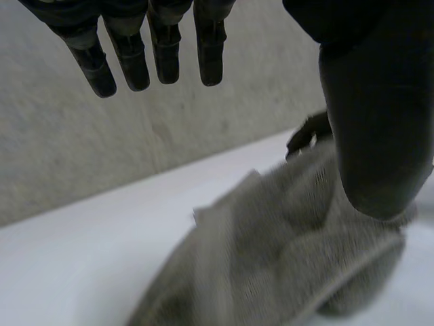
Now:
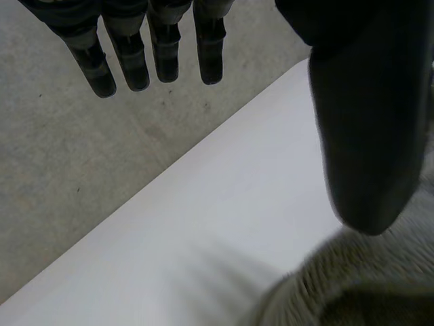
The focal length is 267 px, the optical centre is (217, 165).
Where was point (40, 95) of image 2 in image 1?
[57, 47]
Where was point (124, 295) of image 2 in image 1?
[47, 309]
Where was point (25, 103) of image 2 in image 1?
[37, 49]
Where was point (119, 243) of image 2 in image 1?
[74, 237]
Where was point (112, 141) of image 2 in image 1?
[113, 124]
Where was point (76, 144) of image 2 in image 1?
[75, 112]
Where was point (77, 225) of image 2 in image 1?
[39, 199]
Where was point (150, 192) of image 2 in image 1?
[133, 192]
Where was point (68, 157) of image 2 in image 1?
[60, 123]
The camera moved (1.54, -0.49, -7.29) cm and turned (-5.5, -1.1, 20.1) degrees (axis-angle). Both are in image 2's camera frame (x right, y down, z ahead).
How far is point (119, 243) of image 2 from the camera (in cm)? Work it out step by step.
In image 1: (74, 237)
Lens distortion: small
Corrected for the turn = (74, 237) rotated by (5.5, 1.1, -20.1) degrees = (112, 252)
Parallax in y = 252 - 243 = 9 px, too small to triangulate
Depth by eye ≈ 52.3 cm
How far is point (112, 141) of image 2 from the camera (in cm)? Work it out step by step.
In image 1: (113, 124)
Lens distortion: small
Corrected for the turn = (113, 124) rotated by (5.5, 1.1, -20.1) degrees = (105, 136)
Parallax in x = 105 - 112 = -7 px, too small to triangulate
Depth by eye ≈ 67.8 cm
